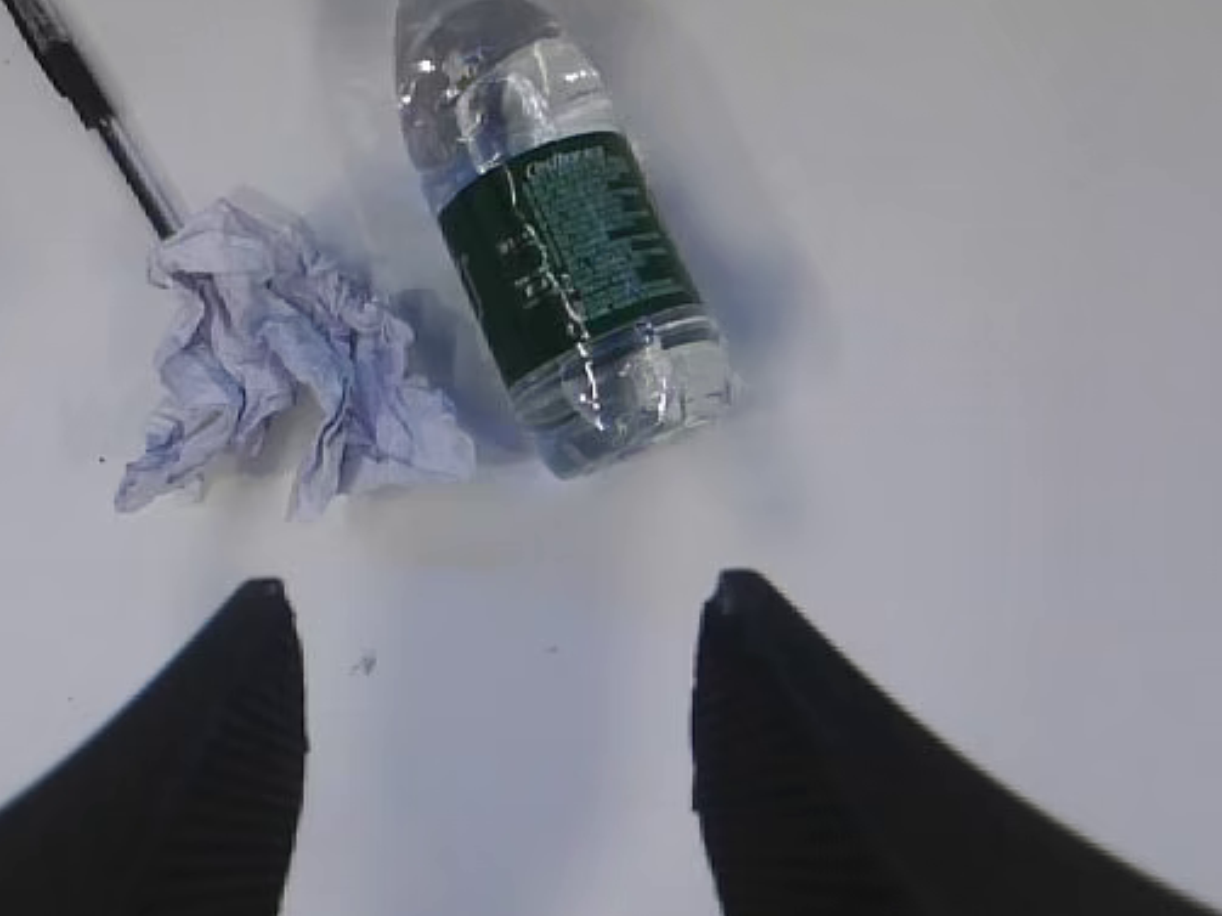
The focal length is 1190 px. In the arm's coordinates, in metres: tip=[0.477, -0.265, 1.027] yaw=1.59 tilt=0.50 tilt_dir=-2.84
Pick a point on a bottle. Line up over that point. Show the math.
Bottle: at (606, 343)
Spot straight below the gripper: (593, 488)
Offset right in the picture ≈ 0.006 m
Offset up in the picture ≈ 0.040 m
Picture right, in the arm's axes = (cos(yaw), sin(yaw)) = (cos(1.59), sin(1.59)) = (-0.019, 1.000)
Picture up, in the arm's axes = (-sin(yaw), cos(yaw)) = (-1.000, -0.019)
Move = offset right × picture right + offset up × picture up = 0.006 × (-0.019, 1.000) + 0.040 × (-1.000, -0.019) = (-0.040, 0.005) m
New position = tip + move = (0.477, -0.265) + (-0.040, 0.005) = (0.437, -0.260) m
Distance to move = √((-0.040)² + 0.005²) = 0.040 m
Already lined up (within 0.02 m)? 0.040 ≥ 0.02, so no
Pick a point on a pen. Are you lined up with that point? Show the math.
Pen: at (40, 23)
Spot straight below the gripper: (593, 488)
Offset right in the picture ≈ -0.183 m
Offset up in the picture ≈ 0.153 m
Picture right, in the arm's axes = (cos(yaw), sin(yaw)) = (cos(1.59), sin(1.59)) = (-0.019, 1.000)
Picture up, in the arm's axes = (-sin(yaw), cos(yaw)) = (-1.000, -0.019)
Move = offset right × picture right + offset up × picture up = -0.183 × (-0.019, 1.000) + 0.153 × (-1.000, -0.019) = (-0.150, -0.186) m
New position = tip + move = (0.477, -0.265) + (-0.150, -0.186) = (0.327, -0.451) m
Distance to move = √((-0.150)² + (-0.186)²) = 0.239 m
Lined up (within 0.02 m)? 0.239 ≥ 0.02, so no
